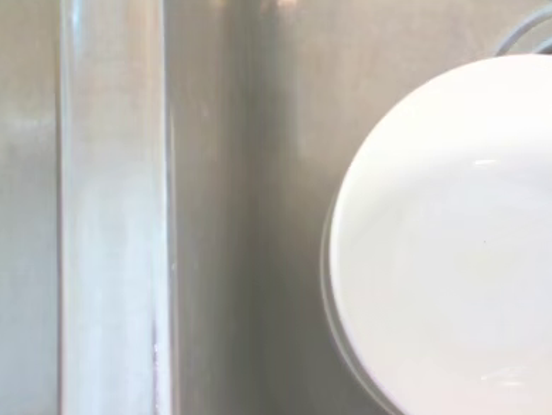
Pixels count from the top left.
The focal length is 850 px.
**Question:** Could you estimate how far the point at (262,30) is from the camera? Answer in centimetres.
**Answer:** 41.0cm or so.

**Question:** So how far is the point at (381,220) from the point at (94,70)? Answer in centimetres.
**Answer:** Somewhere around 13.0cm.

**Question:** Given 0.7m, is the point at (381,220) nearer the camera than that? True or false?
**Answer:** True

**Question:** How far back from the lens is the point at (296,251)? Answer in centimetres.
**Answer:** It's 40.1cm away.

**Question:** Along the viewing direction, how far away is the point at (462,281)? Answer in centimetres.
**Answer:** Estimated at 31.9cm.

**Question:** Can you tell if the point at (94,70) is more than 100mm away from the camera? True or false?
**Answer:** True

